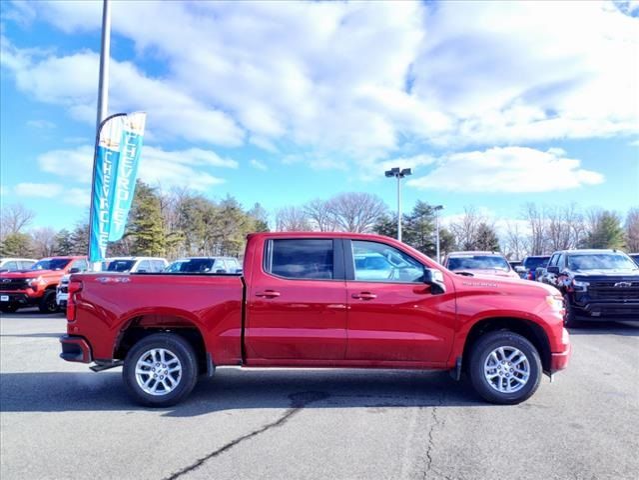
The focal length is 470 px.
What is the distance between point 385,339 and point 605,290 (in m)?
7.66

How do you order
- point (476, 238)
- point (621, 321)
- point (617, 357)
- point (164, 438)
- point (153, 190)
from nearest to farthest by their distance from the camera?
point (164, 438) → point (617, 357) → point (621, 321) → point (153, 190) → point (476, 238)

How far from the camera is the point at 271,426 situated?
4586mm

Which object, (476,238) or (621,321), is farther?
(476,238)

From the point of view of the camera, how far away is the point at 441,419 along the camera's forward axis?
471 cm

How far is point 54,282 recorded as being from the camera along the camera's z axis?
16141mm

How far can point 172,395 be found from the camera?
5.21 m

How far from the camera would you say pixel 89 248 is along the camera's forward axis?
10789 millimetres

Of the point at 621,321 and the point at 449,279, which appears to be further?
the point at 621,321

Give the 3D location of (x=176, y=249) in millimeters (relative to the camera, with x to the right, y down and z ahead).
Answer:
(-15915, 1054, 51938)

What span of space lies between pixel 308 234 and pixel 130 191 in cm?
758

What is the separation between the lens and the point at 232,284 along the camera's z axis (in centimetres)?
528

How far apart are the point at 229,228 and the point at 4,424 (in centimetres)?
5308

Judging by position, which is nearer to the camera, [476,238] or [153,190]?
[153,190]

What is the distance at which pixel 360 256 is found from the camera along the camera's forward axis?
5426 millimetres

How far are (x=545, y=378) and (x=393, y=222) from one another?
50719 mm

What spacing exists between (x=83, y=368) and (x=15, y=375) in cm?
88

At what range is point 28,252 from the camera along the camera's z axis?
2320 inches

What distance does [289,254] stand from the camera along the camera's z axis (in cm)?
546

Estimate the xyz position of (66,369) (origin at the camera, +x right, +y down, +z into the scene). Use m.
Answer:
(-3.86, 1.97, 7.12)

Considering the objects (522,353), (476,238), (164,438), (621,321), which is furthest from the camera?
(476,238)

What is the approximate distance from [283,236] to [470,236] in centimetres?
6032

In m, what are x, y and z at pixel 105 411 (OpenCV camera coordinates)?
(-2.35, 1.88, 5.12)
